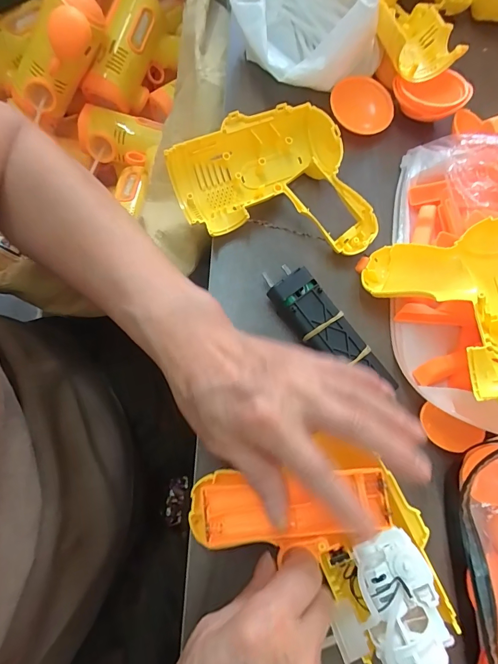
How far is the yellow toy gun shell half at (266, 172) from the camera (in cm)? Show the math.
Opposite edges: (179, 205), (372, 207)
Physical span ≈ 14.8 cm
Span in pixels = sqrt((372 - 179)^2 + (207 - 205)^2) = 193 px
Focal length ≈ 370 px
Distance from the camera = focal length * physical span / span in pixels = 370 * 14.8 / 193 = 28.4 cm
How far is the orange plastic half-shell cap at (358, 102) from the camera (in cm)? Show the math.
Opposite edges: (330, 105), (393, 105)
Physical span ≈ 5.5 cm
Span in pixels = 393 - 330 = 63 px
Distance from the camera = focal length * physical span / span in pixels = 370 * 5.5 / 63 = 32.3 cm
